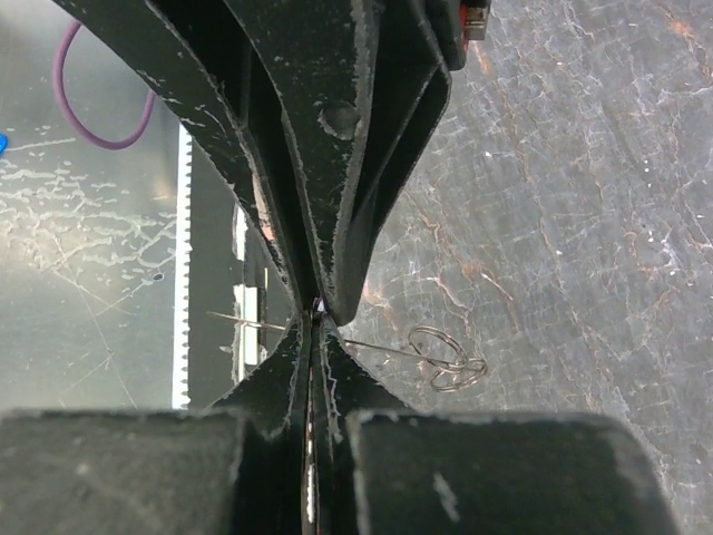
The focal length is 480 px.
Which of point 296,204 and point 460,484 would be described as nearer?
point 460,484

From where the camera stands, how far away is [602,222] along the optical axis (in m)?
0.425

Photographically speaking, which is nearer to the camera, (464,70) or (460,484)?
(460,484)

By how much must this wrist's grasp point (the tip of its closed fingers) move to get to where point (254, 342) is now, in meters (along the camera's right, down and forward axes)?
(-0.079, 0.051, 0.280)

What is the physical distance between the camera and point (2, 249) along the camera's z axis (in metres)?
0.459

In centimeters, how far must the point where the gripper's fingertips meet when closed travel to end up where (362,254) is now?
2.6

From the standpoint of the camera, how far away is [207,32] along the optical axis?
0.272ft

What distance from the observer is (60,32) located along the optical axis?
49.3 centimetres

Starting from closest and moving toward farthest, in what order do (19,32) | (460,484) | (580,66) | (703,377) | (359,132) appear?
1. (460,484)
2. (359,132)
3. (703,377)
4. (580,66)
5. (19,32)

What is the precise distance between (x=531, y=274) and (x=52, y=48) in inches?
21.20

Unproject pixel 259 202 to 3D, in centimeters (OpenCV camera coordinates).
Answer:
(-2.4, -1.6, 11.9)

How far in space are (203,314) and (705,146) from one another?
0.459 metres

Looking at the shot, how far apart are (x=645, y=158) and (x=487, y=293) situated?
0.584 feet

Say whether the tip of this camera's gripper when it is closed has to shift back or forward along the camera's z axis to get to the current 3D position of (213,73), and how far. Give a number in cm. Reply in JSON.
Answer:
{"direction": "back", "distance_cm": 6.1}

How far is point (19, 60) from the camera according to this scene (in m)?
0.492

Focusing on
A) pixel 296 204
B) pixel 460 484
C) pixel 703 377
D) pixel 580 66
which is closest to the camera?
pixel 460 484

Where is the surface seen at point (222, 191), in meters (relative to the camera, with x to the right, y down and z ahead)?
(-0.129, -0.073, 0.451)

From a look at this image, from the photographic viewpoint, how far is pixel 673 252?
41.8 cm

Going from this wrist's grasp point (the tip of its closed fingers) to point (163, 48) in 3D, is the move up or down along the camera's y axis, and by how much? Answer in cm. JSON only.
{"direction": "up", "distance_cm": 5.7}

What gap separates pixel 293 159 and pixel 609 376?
38.5 centimetres

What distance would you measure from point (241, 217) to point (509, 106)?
10.44 inches

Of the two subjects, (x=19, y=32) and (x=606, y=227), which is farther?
(x=19, y=32)

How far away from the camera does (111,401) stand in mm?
427

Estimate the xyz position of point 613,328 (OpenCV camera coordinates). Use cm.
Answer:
(21.0, 5.0, 41.2)

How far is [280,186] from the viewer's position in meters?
0.116

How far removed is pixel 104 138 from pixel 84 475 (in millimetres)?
523

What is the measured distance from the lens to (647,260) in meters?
0.418
